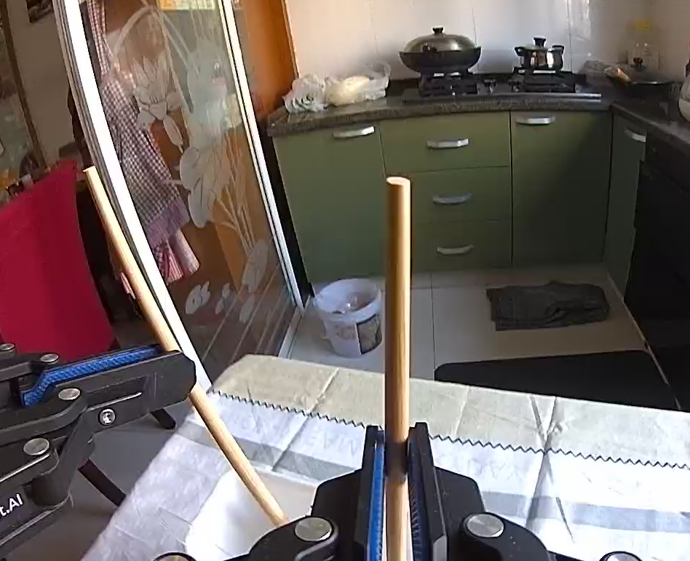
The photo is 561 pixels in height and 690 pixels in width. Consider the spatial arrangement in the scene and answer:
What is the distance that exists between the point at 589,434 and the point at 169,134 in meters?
1.063

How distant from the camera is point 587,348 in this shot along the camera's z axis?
1398 millimetres

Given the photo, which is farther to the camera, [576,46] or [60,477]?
[576,46]

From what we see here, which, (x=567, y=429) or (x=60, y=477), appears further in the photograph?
(x=567, y=429)

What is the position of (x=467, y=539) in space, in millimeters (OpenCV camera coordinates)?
(22, 48, 71)

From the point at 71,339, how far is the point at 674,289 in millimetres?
1680

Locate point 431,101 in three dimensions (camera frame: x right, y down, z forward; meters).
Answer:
(0.294, -0.650, 1.504)

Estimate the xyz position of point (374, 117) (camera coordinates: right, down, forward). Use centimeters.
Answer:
(9.4, -58.1, 151.9)

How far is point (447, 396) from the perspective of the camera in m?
0.445

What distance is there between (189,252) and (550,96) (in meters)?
1.287

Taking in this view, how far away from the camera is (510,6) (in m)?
1.641

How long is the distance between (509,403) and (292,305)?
145.3 centimetres

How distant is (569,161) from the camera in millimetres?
1466

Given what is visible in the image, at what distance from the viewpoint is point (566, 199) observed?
1.550 m

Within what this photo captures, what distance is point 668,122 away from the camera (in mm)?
1032

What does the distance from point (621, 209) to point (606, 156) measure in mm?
211

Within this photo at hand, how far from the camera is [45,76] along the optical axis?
2060 mm

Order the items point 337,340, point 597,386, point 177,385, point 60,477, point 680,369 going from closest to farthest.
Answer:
point 60,477
point 177,385
point 680,369
point 597,386
point 337,340

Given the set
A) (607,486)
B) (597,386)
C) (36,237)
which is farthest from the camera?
(597,386)

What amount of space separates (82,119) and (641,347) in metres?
1.742

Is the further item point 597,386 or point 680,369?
point 597,386

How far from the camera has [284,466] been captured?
408mm

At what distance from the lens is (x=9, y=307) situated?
0.782m
